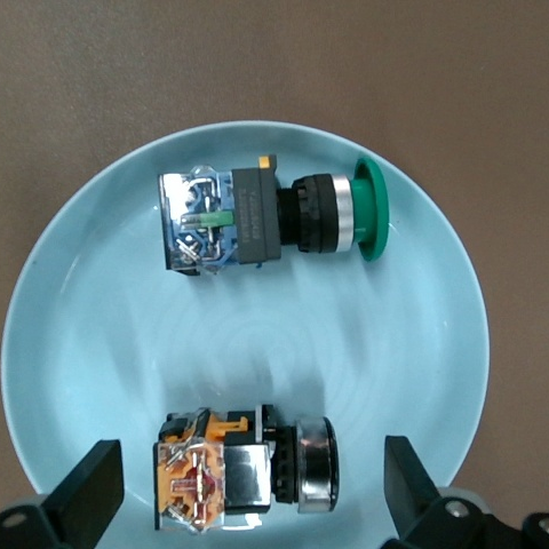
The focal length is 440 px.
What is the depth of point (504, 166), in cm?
19.3
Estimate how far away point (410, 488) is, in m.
0.12
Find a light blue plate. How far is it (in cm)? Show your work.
Location: (118, 342)
Edge pixels: (5, 335), (486, 335)
Apparent size = 486 − 5 = 481 px
True size ≈ 18.2 cm
Distance = focal length × true size ÷ apparent size = 440 × 18.2 ÷ 481 = 16.6 cm
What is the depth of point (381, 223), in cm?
15.5
